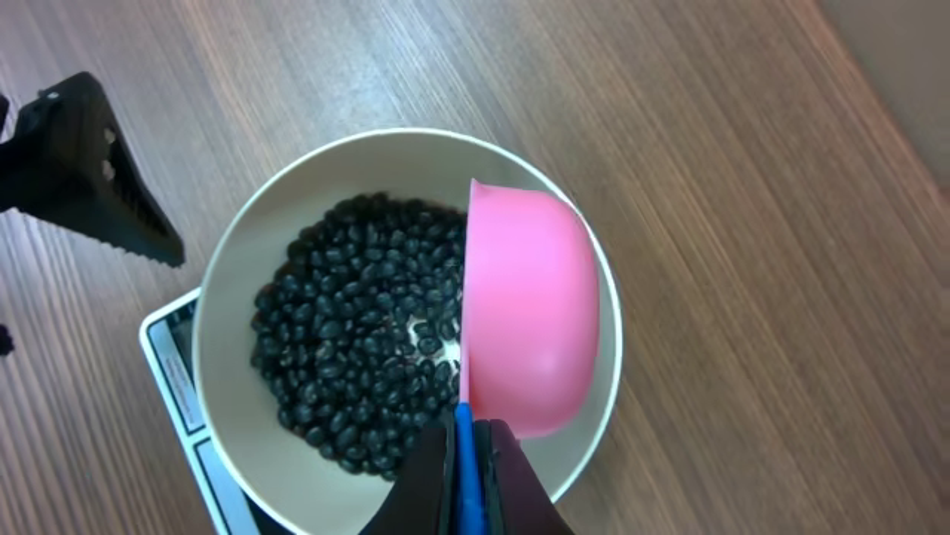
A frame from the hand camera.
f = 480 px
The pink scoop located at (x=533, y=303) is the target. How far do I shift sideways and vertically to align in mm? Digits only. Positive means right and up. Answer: 16, 12
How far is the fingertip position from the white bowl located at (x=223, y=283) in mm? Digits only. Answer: 148
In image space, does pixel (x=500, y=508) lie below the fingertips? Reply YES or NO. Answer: YES
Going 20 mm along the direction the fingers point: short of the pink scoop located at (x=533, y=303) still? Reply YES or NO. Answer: YES
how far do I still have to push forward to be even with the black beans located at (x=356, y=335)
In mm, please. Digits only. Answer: 127
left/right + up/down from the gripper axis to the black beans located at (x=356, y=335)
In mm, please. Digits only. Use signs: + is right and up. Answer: -56, -57
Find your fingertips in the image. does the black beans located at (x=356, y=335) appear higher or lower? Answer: higher
